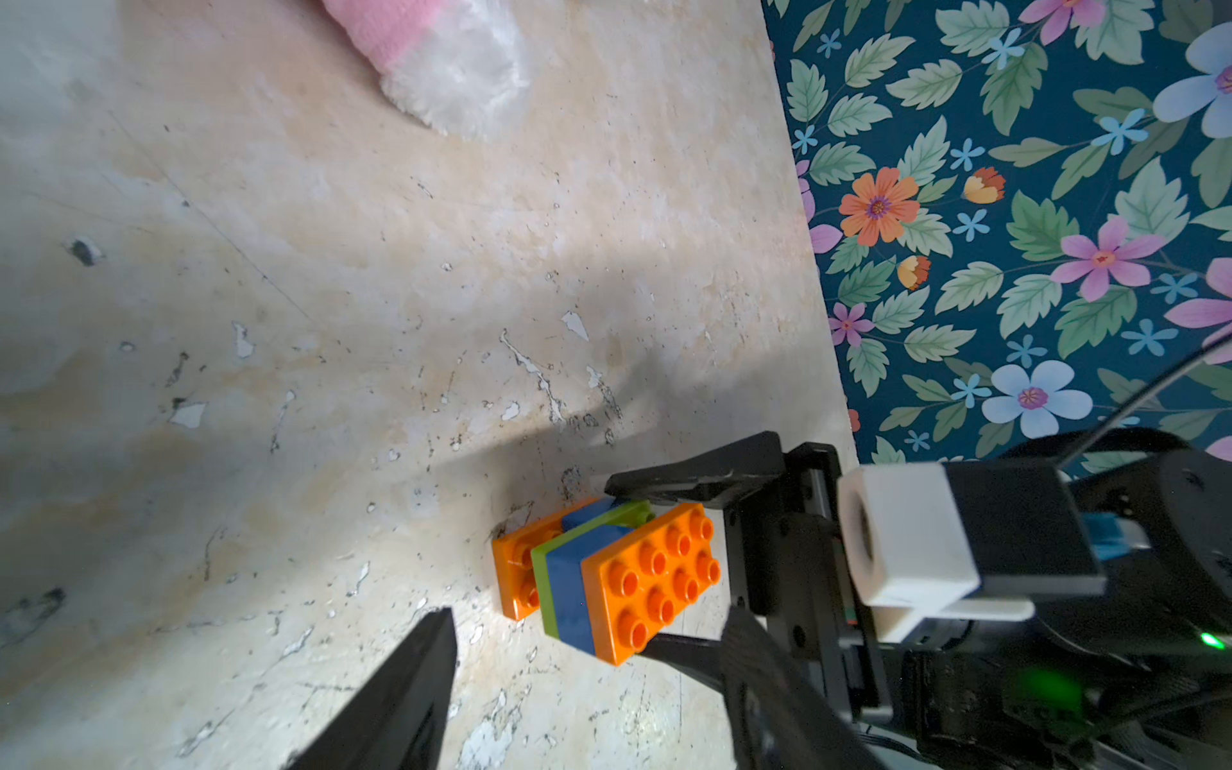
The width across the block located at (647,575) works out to 3.3 cm.
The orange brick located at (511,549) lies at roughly 18.1 cm from the camera.
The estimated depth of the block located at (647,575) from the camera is 14.7 cm.
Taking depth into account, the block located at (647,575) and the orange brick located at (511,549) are 6.4 cm apart.
